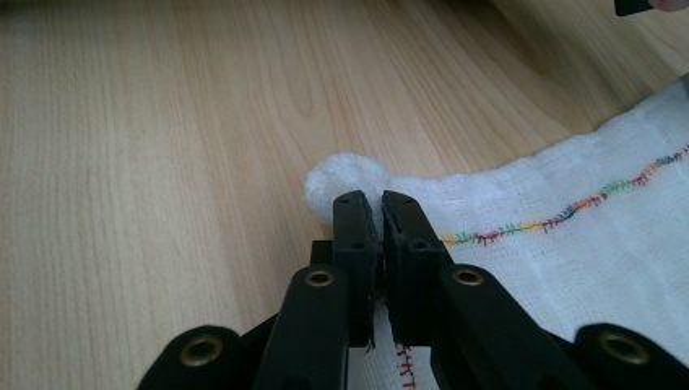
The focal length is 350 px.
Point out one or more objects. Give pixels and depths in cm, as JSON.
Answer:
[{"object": "stitching", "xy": [569, 213], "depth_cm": 13.4}, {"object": "cloth", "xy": [610, 244], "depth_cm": 12.9}]

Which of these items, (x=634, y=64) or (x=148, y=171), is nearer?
(x=148, y=171)

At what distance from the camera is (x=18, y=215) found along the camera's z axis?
0.373ft

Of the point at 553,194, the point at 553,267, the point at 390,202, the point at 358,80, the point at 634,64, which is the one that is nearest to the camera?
the point at 390,202

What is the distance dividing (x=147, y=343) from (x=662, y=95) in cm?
25.4

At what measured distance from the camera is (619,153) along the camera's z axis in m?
0.163

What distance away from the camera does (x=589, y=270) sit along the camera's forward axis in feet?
0.397

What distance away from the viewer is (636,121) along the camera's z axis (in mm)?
173

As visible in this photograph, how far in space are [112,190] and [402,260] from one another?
10.5 cm

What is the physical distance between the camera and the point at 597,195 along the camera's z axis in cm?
14.4

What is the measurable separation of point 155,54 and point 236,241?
0.091m

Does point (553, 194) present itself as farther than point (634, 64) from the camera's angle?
No

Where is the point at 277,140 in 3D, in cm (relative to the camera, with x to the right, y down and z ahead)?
(-2.7, -2.1, 14.0)

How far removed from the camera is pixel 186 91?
0.469 ft

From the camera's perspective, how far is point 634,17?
0.217 metres

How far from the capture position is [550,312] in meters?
0.108

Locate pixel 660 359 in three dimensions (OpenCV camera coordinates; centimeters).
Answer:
(4.5, 2.4, 5.0)
